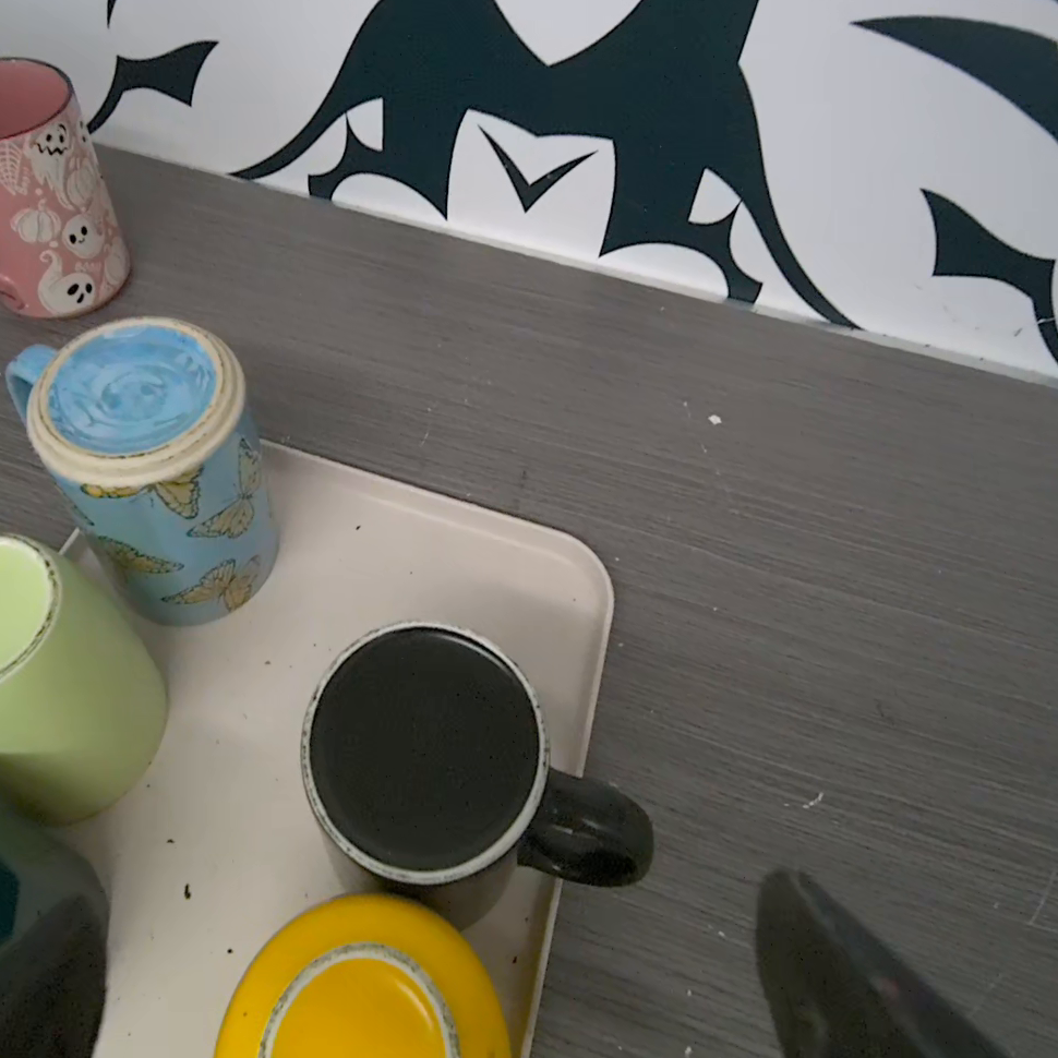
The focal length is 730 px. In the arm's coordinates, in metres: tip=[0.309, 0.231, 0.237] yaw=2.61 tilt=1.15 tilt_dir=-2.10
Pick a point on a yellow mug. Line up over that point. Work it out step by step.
Yellow mug: at (363, 1025)
Going straight down, the gripper lands at: (434, 1016)
Error right in the image: about -0.019 m
Error up in the image: about -0.002 m
Image right, in the arm's axes = (cos(yaw), sin(yaw)) = (cos(2.61), sin(2.61)) = (-0.862, 0.507)
Image up, in the arm's axes = (-sin(yaw), cos(yaw)) = (-0.507, -0.862)
Move = error right * image right + error up * image up = -0.019 * (-0.862, 0.507) + (-0.002) * (-0.507, -0.862) = (0.017, -0.008) m
Target = tip + move = (0.309, 0.231) + (0.017, -0.008) = (0.326, 0.223) m
Distance to move = sqrt(0.017^2 + (-0.008)^2) = 0.019 m
Lined up before the move (within 0.02 m)? 0.019 < 0.02, so yes
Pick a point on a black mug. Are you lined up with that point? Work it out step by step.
Black mug: at (425, 747)
Going straight down, the gripper lands at: (434, 1016)
Error right in the image: about -0.003 m
Error up in the image: about 0.068 m
Image right, in the arm's axes = (cos(yaw), sin(yaw)) = (cos(2.61), sin(2.61)) = (-0.862, 0.507)
Image up, in the arm's axes = (-sin(yaw), cos(yaw)) = (-0.507, -0.862)
Move = error right * image right + error up * image up = -0.003 * (-0.862, 0.507) + 0.068 * (-0.507, -0.862) = (-0.032, -0.060) m
Target = tip + move = (0.309, 0.231) + (-0.032, -0.060) = (0.277, 0.171) m
Distance to move = sqrt((-0.032)^2 + (-0.060)^2) = 0.068 m
Lined up (within 0.02 m)? 0.068 >= 0.02, so no
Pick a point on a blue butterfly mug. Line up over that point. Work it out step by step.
Blue butterfly mug: at (161, 471)
Going straight down, the gripper lands at: (434, 1016)
Error right in the image: about -0.102 m
Error up in the image: about 0.159 m
Image right, in the arm's axes = (cos(yaw), sin(yaw)) = (cos(2.61), sin(2.61)) = (-0.862, 0.507)
Image up, in the arm's axes = (-sin(yaw), cos(yaw)) = (-0.507, -0.862)
Move = error right * image right + error up * image up = -0.102 * (-0.862, 0.507) + 0.159 * (-0.507, -0.862) = (0.007, -0.189) m
Target = tip + move = (0.309, 0.231) + (0.007, -0.189) = (0.316, 0.042) m
Distance to move = sqrt(0.007^2 + (-0.189)^2) = 0.189 m
Lined up before the move (within 0.02 m)? 0.189 >= 0.02, so no
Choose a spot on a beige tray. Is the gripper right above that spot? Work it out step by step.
Beige tray: at (456, 551)
Going straight down, the gripper lands at: (434, 1016)
Error right in the image: about 0.011 m
Error up in the image: about 0.200 m
Image right, in the arm's axes = (cos(yaw), sin(yaw)) = (cos(2.61), sin(2.61)) = (-0.862, 0.507)
Image up, in the arm's axes = (-sin(yaw), cos(yaw)) = (-0.507, -0.862)
Move = error right * image right + error up * image up = 0.011 * (-0.862, 0.507) + 0.200 * (-0.507, -0.862) = (-0.111, -0.167) m
Target = tip + move = (0.309, 0.231) + (-0.111, -0.167) = (0.198, 0.064) m
Distance to move = sqrt((-0.111)^2 + (-0.167)^2) = 0.201 m
Lined up (within 0.02 m)? 0.201 >= 0.02, so no
